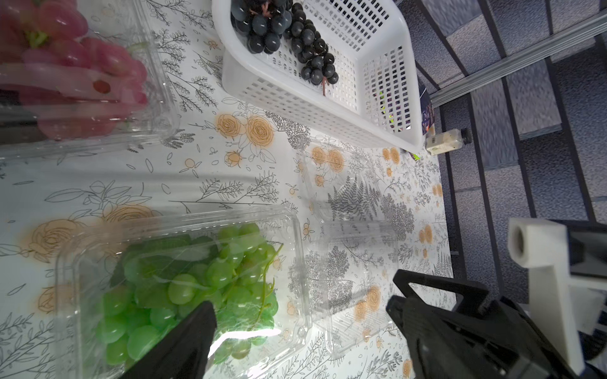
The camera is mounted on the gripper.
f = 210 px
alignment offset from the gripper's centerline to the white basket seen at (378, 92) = right: 14.1 centimeters, up: 5.5 centimeters
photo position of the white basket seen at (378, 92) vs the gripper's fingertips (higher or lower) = higher
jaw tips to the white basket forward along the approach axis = 39.3 centimeters
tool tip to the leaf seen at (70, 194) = 20.4 centimeters
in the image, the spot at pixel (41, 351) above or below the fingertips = below
